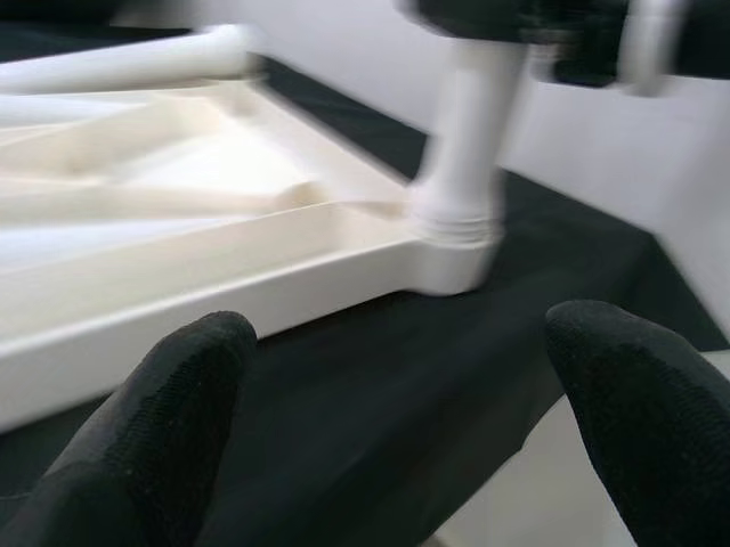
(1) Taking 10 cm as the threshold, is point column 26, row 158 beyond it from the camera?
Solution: yep
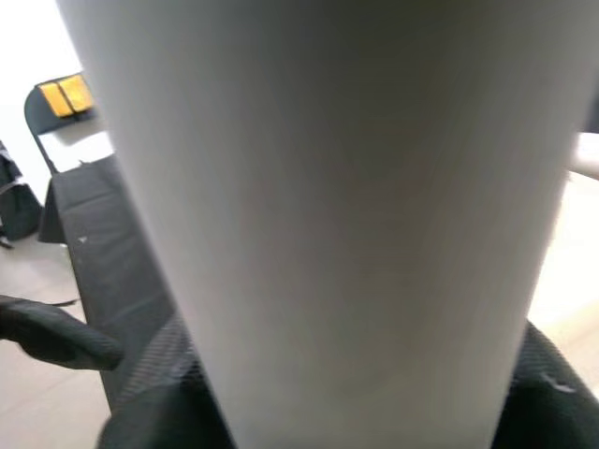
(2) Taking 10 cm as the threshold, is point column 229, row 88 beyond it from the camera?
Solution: nope
